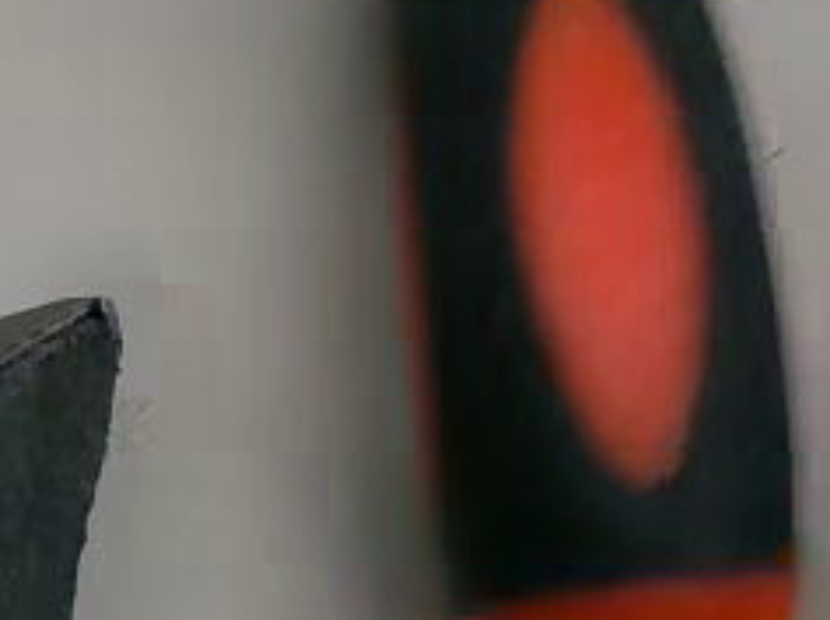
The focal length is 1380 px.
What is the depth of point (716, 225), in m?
0.096
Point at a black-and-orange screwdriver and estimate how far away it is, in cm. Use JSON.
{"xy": [604, 369], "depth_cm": 9.1}
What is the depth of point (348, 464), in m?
0.106
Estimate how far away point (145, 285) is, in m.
0.110
